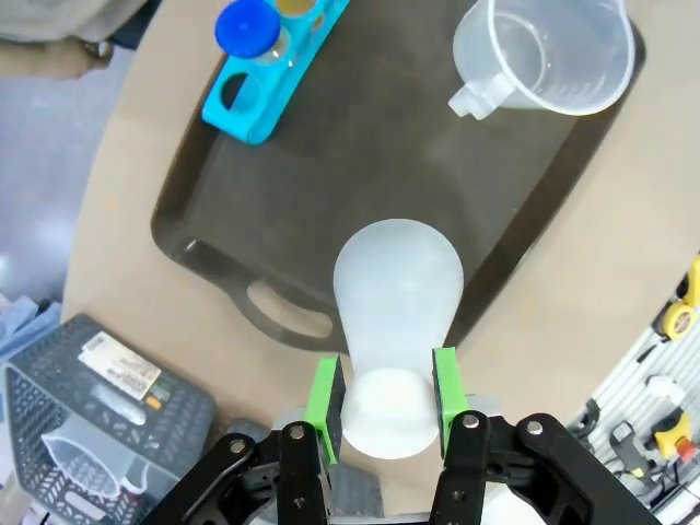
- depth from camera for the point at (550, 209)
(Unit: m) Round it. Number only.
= 0.29
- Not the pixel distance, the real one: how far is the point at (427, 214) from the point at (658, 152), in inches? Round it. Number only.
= 10
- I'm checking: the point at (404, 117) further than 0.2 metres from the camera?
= yes
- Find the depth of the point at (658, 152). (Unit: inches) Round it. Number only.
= 12
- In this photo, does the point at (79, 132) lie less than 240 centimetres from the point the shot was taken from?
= yes
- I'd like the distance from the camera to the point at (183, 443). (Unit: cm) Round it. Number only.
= 33
